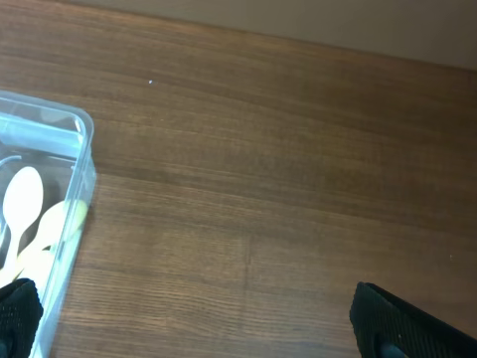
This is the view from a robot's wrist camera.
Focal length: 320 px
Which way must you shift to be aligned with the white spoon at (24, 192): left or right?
left
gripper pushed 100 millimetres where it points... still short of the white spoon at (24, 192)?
yes
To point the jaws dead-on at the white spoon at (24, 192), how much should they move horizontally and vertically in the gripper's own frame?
left by 169 millimetres, then down by 72 millimetres
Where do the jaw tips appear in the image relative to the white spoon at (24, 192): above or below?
below
